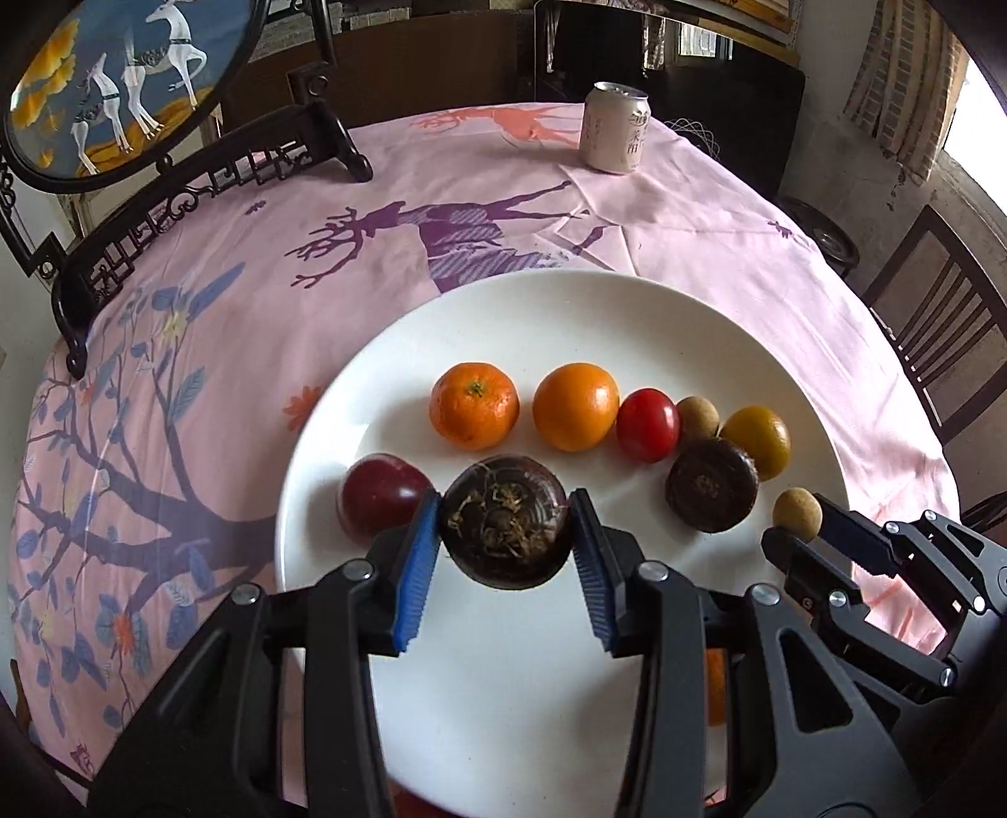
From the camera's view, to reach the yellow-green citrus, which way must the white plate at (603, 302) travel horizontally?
Right.
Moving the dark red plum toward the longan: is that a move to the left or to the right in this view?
Right.
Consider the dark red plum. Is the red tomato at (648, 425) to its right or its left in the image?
Right.
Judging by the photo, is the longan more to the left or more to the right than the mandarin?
Right.
